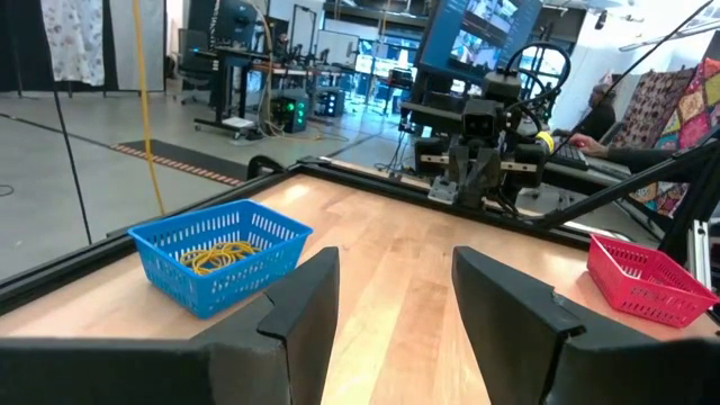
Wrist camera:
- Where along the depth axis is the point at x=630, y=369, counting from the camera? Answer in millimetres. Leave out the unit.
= 45
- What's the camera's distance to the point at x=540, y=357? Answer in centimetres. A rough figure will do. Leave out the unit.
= 6
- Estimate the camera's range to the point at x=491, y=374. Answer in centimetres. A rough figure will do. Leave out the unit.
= 8
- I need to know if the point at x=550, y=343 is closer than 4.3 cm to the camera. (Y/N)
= N.
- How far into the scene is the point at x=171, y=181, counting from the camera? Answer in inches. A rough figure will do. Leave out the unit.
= 108
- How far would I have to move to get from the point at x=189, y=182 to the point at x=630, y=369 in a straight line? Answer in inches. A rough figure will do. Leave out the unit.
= 122
